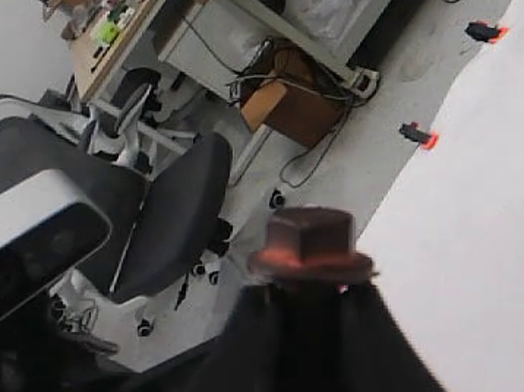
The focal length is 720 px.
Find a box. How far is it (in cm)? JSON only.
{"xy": [294, 111], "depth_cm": 283.7}
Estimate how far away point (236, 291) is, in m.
2.626
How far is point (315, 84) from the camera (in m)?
2.897
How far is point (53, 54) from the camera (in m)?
3.988
